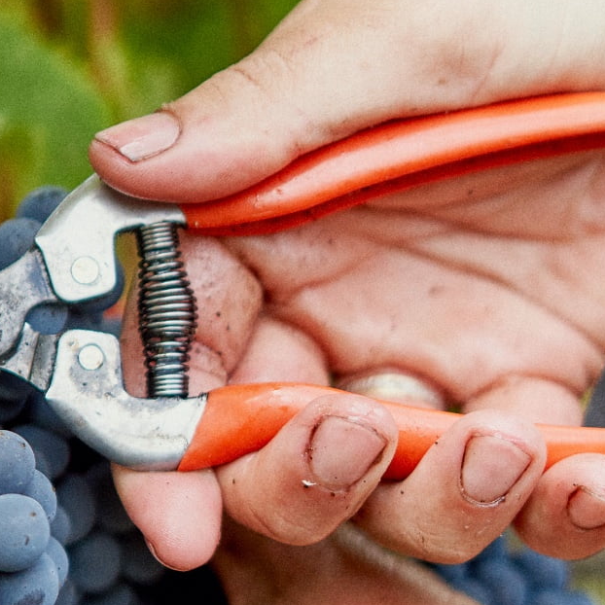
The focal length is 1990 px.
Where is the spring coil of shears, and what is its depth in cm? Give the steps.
Position in the image: (164, 311)
Opposite edges: (160, 224), (169, 399)
Size in the image = sqrt((169 - 160)^2 + (399 - 224)^2) = 175 px
True size: about 3.5 cm
Depth = focal length * true size / size in the image = 1990 * 3.5 / 175 = 39.8 cm
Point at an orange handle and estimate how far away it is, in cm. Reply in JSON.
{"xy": [416, 428], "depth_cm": 39.8}
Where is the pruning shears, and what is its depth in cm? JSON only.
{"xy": [248, 415], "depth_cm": 39.4}
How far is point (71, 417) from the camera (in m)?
0.389
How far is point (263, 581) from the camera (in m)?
0.427
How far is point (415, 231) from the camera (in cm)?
47.1
